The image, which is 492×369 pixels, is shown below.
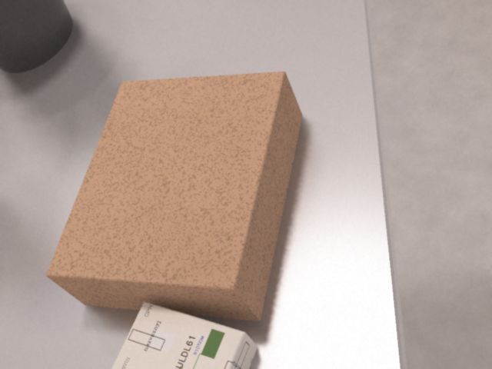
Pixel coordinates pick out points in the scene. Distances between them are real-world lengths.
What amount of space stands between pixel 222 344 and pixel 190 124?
160 mm

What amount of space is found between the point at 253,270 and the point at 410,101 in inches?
48.58

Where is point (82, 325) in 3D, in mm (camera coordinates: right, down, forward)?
(-118, 102, 463)

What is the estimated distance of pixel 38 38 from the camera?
2.051 ft

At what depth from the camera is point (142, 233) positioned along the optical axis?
0.423m

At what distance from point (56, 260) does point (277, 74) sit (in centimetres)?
20.1

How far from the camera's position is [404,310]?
1.275 m

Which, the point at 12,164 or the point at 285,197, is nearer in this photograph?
the point at 285,197

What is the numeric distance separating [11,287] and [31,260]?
2.5 cm

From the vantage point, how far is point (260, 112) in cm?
44.8

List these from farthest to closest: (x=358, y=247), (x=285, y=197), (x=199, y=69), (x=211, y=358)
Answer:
1. (x=199, y=69)
2. (x=285, y=197)
3. (x=358, y=247)
4. (x=211, y=358)

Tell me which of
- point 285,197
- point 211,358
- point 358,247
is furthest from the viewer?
point 285,197

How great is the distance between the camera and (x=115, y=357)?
0.440m

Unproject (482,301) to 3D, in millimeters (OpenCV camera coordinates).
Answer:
(454, 225, 1235)

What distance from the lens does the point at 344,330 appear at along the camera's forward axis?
39.8 cm

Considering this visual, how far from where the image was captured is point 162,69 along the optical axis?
58.7cm

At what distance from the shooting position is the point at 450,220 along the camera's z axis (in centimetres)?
134.8

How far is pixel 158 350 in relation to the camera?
0.401 m

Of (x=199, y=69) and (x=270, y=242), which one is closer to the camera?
(x=270, y=242)

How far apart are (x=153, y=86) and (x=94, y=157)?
0.239 feet

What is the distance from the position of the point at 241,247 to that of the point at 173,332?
0.071 metres

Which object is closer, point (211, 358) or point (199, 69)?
point (211, 358)

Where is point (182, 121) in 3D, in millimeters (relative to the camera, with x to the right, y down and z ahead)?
(-46, -46, 467)
